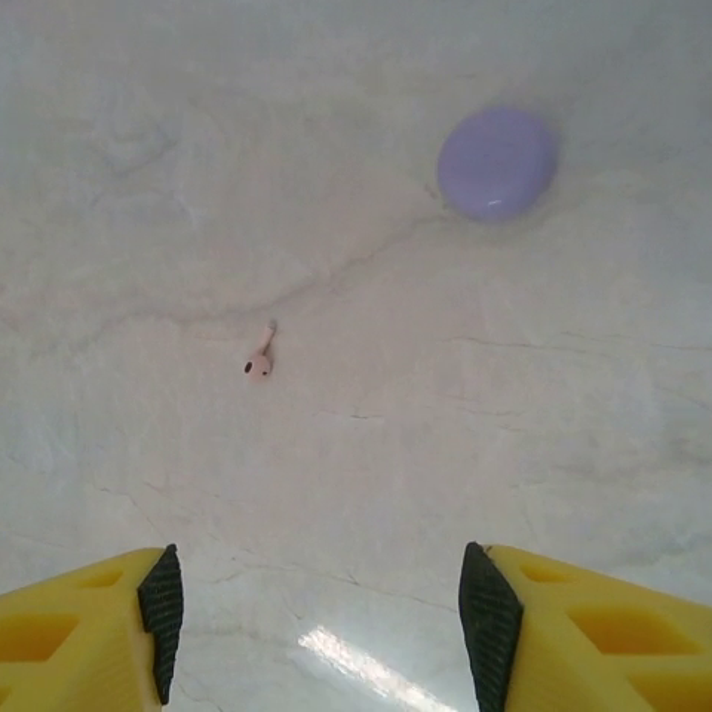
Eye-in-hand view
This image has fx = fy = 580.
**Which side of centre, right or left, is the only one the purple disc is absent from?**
left

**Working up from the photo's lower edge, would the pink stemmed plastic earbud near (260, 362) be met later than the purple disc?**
no

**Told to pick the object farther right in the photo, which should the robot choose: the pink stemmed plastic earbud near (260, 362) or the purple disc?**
the purple disc

